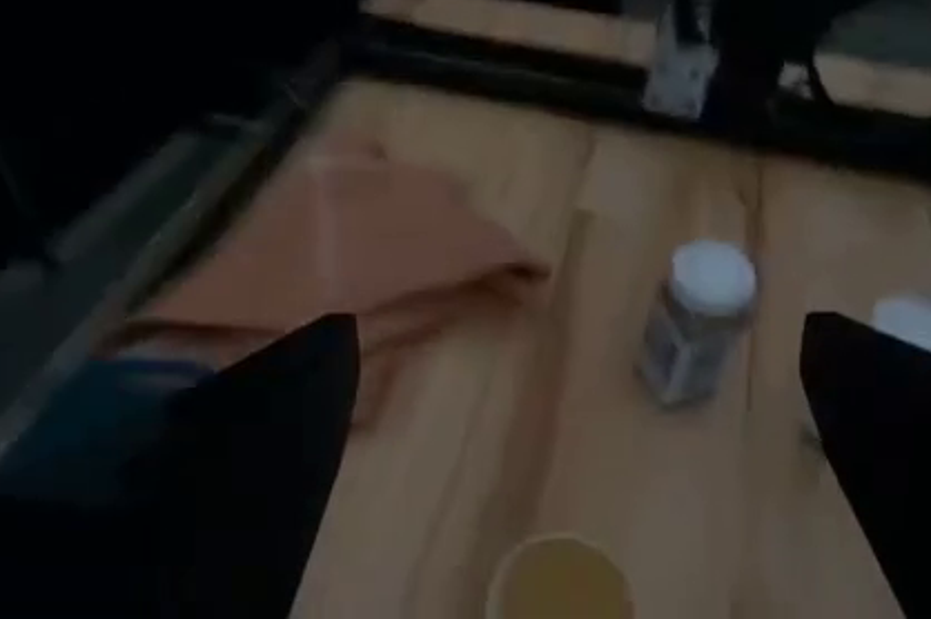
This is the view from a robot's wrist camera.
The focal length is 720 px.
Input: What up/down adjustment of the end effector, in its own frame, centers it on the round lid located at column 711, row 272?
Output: 10.2 centimeters down
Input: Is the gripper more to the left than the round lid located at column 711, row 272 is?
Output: yes
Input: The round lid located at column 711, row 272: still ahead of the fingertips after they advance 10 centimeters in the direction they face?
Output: yes
